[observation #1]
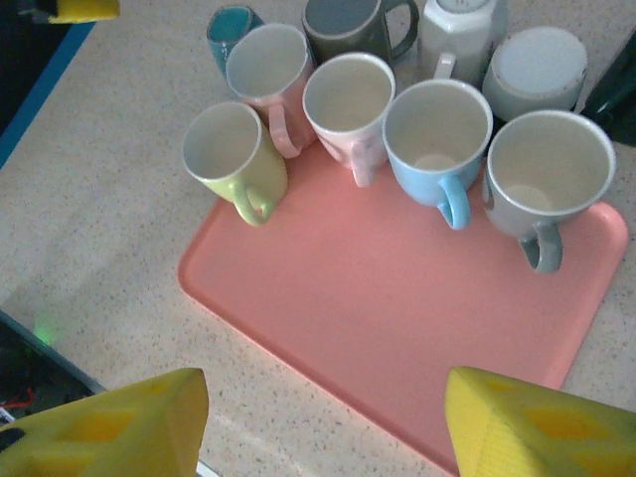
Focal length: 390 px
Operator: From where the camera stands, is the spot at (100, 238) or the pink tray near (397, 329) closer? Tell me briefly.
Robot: The nearer one is the pink tray near (397, 329).
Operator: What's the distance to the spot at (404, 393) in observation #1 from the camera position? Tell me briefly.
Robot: Estimated at 34.5 cm.
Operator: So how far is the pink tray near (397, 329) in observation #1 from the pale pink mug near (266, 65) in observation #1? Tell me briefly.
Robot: The distance is about 27.9 cm.
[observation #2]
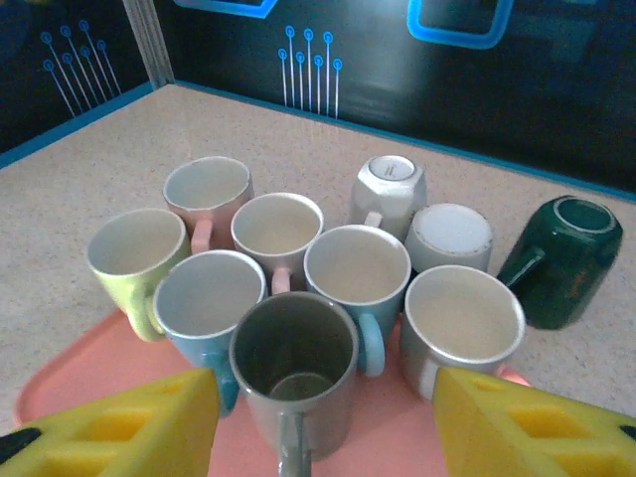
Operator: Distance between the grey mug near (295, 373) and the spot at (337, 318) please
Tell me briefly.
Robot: Somewhere around 9.5 cm.
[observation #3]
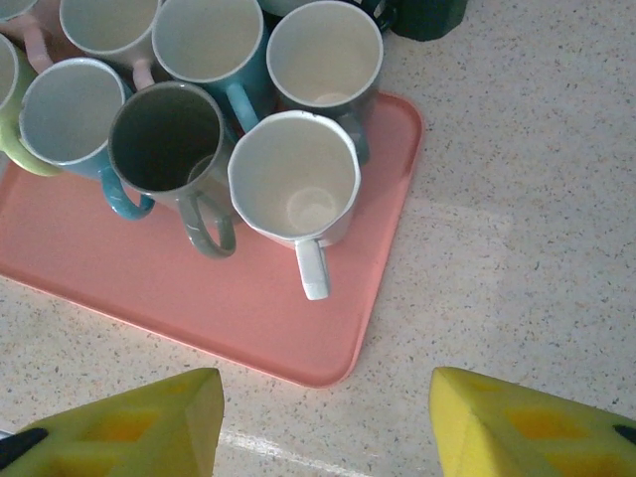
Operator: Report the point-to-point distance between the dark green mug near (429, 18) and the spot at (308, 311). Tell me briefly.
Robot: It's about 28.1 cm.
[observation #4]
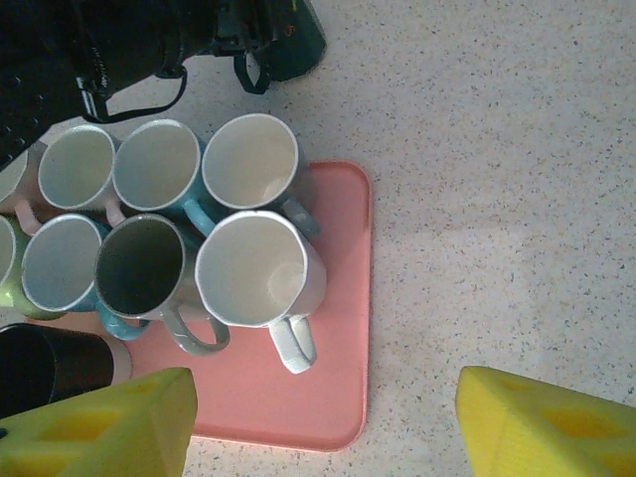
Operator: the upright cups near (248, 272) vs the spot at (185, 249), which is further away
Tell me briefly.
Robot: The upright cups near (248, 272).
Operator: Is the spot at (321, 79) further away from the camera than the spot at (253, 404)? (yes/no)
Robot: yes
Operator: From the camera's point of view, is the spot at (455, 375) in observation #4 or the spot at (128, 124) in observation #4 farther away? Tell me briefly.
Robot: Looks like the spot at (128, 124) in observation #4.
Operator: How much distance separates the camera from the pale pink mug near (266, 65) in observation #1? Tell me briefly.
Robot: It's about 36.9 cm away.
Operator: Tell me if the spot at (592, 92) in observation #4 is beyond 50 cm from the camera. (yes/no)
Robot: no
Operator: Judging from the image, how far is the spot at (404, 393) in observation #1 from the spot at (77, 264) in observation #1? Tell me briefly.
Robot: Somewhere around 42.9 cm.
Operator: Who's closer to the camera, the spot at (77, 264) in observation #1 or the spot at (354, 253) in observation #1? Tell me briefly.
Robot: The nearer one is the spot at (354, 253) in observation #1.
